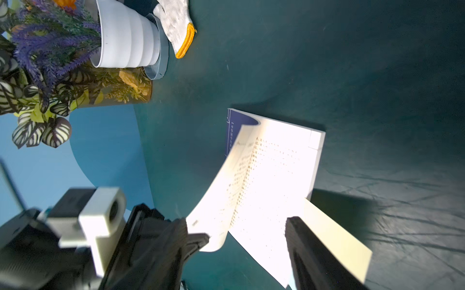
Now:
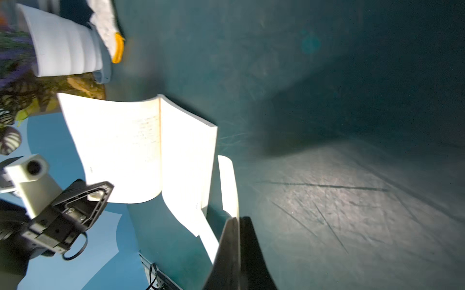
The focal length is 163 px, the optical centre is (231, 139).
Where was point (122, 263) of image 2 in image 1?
hidden
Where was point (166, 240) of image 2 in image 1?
[208, 265]
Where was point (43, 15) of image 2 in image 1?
[111, 2]
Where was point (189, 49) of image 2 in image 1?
[320, 41]
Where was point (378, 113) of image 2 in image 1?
out of view
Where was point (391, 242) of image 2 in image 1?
out of view
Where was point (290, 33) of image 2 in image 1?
out of view
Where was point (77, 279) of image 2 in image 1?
hidden
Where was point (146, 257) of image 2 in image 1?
hidden
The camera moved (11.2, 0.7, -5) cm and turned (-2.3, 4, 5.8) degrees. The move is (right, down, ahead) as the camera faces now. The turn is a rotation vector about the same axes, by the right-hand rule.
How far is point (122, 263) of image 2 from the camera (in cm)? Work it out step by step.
Match in image 1: hidden, so can't triangulate
Estimated depth ~ 65.9 cm
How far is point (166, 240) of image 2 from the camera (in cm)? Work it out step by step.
Match in image 1: (208, 265)
Lens distortion: small, but non-square pixels can throw off triangulation
Estimated depth ~ 40.2 cm
